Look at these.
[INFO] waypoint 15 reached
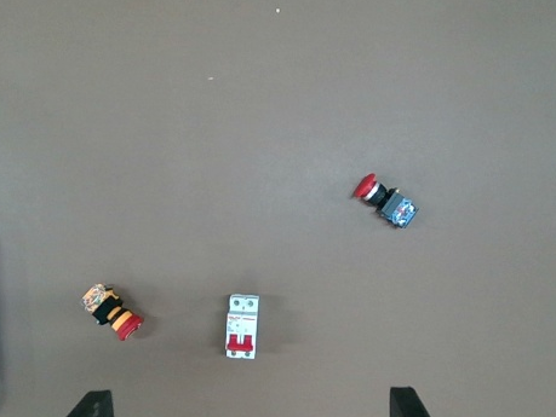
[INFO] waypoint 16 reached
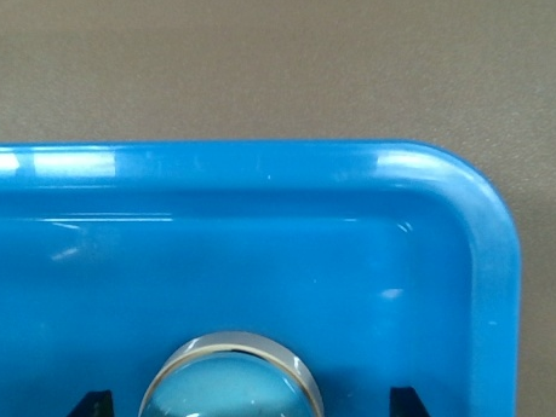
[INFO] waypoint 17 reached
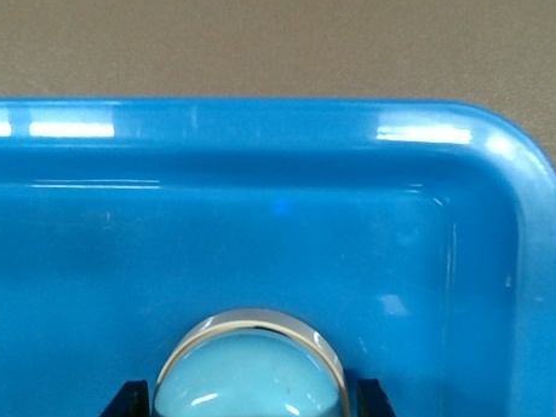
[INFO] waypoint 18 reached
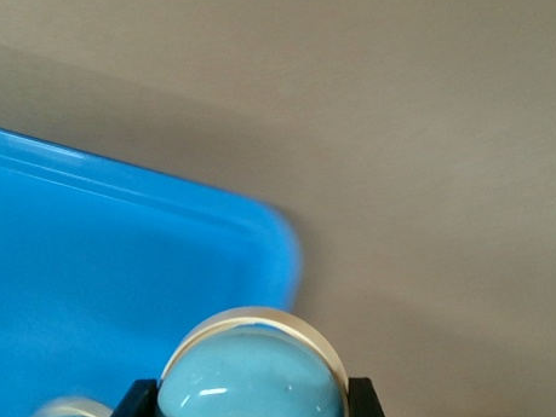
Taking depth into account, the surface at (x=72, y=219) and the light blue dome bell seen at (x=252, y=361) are 0.19 m apart.
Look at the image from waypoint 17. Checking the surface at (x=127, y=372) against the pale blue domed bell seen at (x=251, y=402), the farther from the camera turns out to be the surface at (x=127, y=372).
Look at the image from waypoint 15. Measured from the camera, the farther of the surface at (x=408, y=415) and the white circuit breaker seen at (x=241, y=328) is the white circuit breaker seen at (x=241, y=328).
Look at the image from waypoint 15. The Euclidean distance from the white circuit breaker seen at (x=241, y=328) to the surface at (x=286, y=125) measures 0.27 m.
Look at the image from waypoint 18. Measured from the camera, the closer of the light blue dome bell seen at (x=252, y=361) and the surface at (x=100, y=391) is the light blue dome bell seen at (x=252, y=361).
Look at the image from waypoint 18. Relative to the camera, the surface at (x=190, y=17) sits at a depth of 0.26 m.
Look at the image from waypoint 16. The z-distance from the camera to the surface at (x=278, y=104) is 0.16 m.
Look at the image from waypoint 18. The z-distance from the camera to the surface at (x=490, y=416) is 0.29 m.
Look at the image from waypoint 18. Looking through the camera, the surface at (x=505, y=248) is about 0.28 m away.
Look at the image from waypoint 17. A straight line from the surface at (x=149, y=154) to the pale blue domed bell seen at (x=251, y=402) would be 0.07 m long.
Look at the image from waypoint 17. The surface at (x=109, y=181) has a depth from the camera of 0.16 m.
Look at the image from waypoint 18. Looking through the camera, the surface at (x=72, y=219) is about 0.28 m away.
